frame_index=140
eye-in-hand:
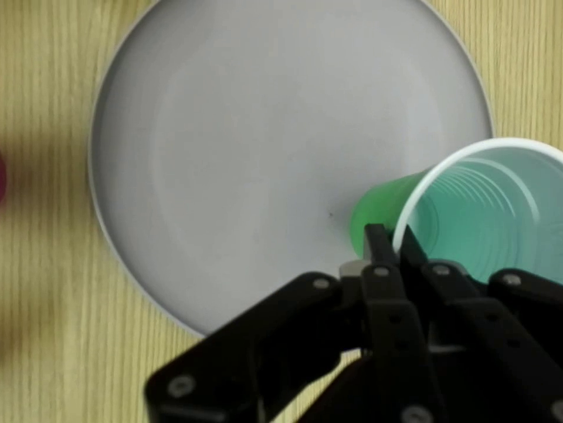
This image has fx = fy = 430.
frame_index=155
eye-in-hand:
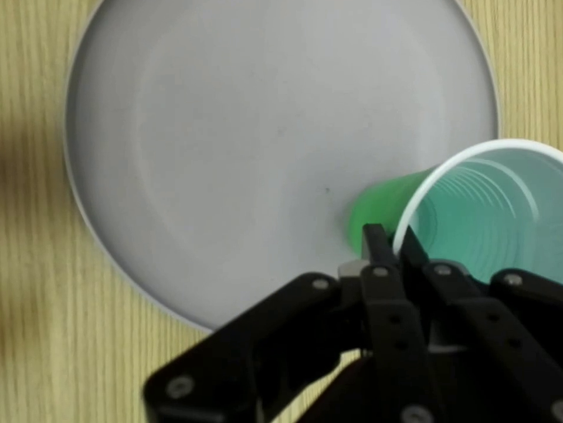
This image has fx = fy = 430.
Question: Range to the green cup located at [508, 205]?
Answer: 18.9 cm

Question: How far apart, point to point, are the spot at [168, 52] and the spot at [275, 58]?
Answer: 6.5 cm

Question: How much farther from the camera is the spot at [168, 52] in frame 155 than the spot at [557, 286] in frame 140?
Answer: 15.4 cm

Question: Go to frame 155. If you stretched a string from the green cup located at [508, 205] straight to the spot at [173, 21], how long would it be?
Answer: 21.9 cm

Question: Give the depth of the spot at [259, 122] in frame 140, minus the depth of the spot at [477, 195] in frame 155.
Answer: 8.3 cm

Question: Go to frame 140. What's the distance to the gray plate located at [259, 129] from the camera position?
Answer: 29.1 cm

